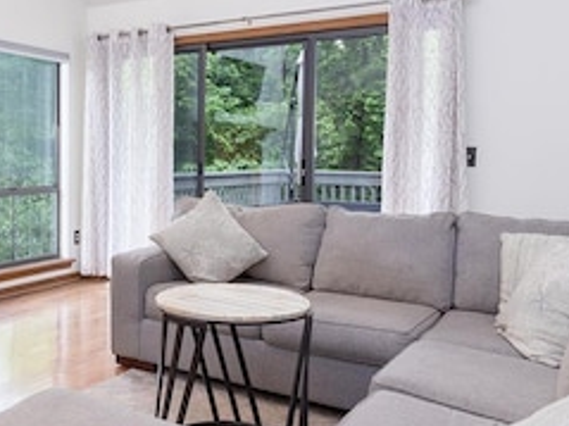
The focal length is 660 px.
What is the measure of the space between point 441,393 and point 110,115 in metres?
3.94

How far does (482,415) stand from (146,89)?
391 cm

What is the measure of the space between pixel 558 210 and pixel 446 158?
67 cm

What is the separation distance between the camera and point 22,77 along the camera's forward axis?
496 centimetres

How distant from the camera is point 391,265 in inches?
130

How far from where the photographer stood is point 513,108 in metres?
4.38

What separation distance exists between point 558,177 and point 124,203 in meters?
3.04

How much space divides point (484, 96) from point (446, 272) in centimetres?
159

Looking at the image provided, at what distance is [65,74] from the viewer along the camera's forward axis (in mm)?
5303

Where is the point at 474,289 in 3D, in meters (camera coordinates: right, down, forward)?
(0.79, 0.33, 3.22)

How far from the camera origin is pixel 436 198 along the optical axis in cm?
442

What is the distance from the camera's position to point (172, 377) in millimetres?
2420

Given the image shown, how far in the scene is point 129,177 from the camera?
17.4ft

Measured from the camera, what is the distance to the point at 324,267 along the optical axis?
3442 millimetres

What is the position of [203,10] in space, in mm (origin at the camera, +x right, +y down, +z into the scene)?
(-665, -1597, 5103)

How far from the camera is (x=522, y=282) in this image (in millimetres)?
2792

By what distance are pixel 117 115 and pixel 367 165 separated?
2041 millimetres

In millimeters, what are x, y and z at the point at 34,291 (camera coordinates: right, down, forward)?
(-1963, 619, 4873)
